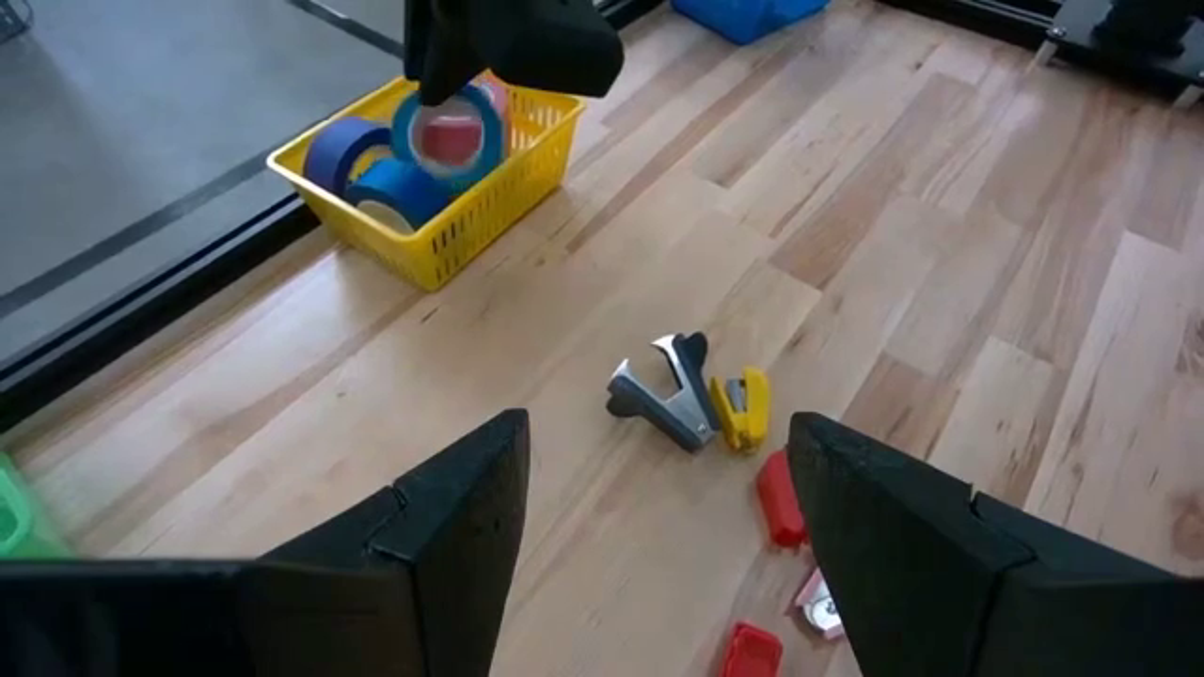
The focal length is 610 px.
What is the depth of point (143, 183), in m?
1.714
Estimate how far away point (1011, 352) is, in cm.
33.5
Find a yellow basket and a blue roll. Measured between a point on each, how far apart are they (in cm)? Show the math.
Yellow basket: pixel (427, 254), depth ≈ 31.8 cm
Blue roll: pixel (348, 138), depth ≈ 33.5 cm
Gap in the image plane ≈ 8.3 cm
Depth gap = 33.5 − 31.8 = 1.7 cm
Straight-line distance = √(gap in the image plane² + depth gap²) = √(8.3² + 1.7²) = 8.5 cm
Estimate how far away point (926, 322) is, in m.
0.345
